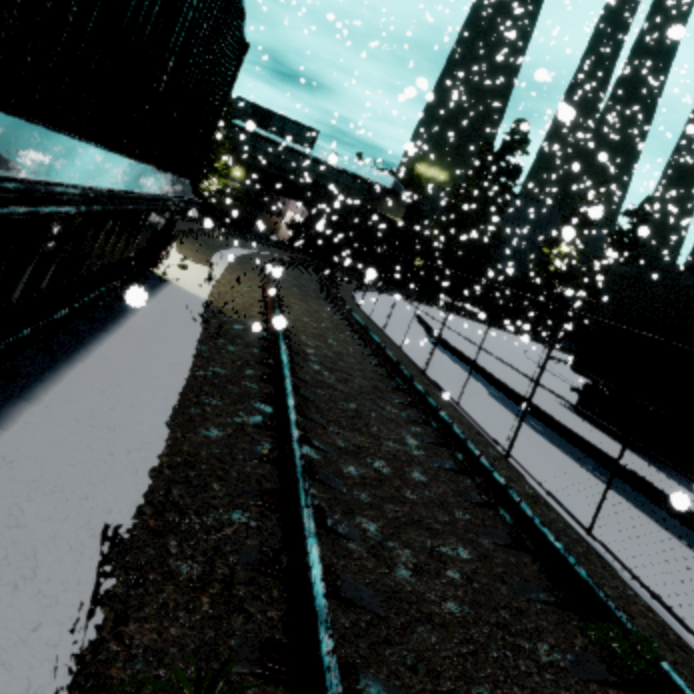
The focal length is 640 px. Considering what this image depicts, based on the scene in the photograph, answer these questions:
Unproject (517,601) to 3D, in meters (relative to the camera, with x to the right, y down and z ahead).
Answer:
(1.09, 1.59, 4.40)

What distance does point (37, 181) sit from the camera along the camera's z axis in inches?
105

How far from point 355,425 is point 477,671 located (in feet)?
11.6

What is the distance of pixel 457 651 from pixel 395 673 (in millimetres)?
537

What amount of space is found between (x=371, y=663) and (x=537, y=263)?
207 ft

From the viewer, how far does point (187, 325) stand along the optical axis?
8347mm

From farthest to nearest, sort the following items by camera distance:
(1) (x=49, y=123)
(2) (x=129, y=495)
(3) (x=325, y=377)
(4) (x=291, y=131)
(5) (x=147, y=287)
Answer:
(4) (x=291, y=131)
(5) (x=147, y=287)
(3) (x=325, y=377)
(2) (x=129, y=495)
(1) (x=49, y=123)

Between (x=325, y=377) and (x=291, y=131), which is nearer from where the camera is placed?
(x=325, y=377)

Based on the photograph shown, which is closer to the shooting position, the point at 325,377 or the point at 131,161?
the point at 131,161

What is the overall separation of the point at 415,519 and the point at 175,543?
83.2 inches

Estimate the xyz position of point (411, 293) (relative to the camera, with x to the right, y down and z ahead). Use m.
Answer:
(4.06, -3.60, 40.64)

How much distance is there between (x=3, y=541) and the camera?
2844mm

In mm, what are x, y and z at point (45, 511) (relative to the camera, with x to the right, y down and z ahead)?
(-1438, 758, 3173)

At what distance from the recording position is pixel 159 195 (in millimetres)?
6046

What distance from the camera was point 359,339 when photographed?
12.9 m

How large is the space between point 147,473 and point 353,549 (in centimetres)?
136

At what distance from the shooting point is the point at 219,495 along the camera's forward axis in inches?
161

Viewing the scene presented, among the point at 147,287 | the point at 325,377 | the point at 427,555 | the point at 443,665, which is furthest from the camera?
the point at 147,287

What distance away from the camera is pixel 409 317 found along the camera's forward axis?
26914 millimetres

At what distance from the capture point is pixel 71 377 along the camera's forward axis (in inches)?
187

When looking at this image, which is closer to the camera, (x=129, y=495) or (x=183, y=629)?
(x=183, y=629)

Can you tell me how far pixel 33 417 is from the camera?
3.92 metres

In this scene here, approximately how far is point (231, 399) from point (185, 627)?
3.24 meters
